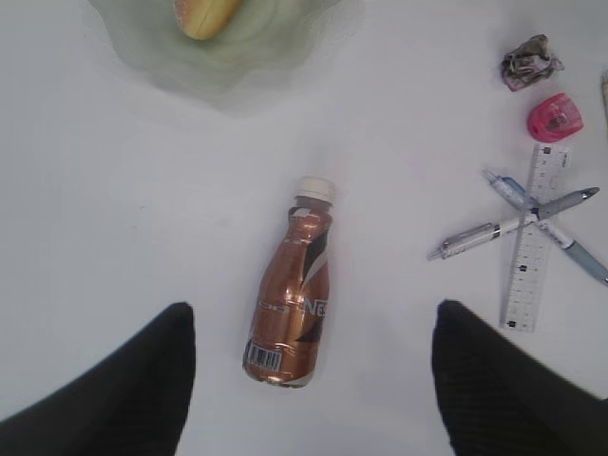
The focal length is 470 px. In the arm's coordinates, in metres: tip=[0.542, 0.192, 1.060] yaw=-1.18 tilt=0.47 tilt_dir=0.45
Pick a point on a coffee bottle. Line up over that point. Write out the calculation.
Coffee bottle: pixel (290, 308)
Spot straight below the gripper: (317, 283)
Error right in the image: about -0.021 m
Error up in the image: about -0.019 m
Image right, in the arm's axes = (cos(yaw), sin(yaw)) = (cos(-1.18), sin(-1.18)) = (0.381, -0.925)
Image up, in the arm's axes = (-sin(yaw), cos(yaw)) = (0.925, 0.381)
Move = error right * image right + error up * image up = -0.021 * (0.381, -0.925) + (-0.019) * (0.925, 0.381) = (-0.026, 0.012) m
New position = tip + move = (0.542, 0.192) + (-0.026, 0.012) = (0.516, 0.204) m
Distance to move = sqrt((-0.026)^2 + 0.012^2) = 0.029 m
Already lined up (within 0.02 m)? 0.029 >= 0.02, so no
